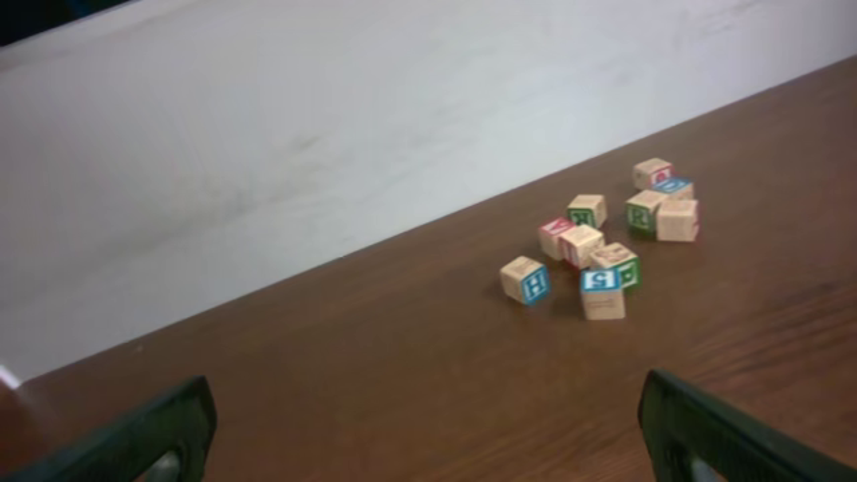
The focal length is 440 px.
The off-center distance of the plain tan block at <679, 212> from the gripper centerline is 9.2 inches right.
Along the tool axis, the plain tan block at <679, 212> sits beyond the tool tip by 12.0 inches.
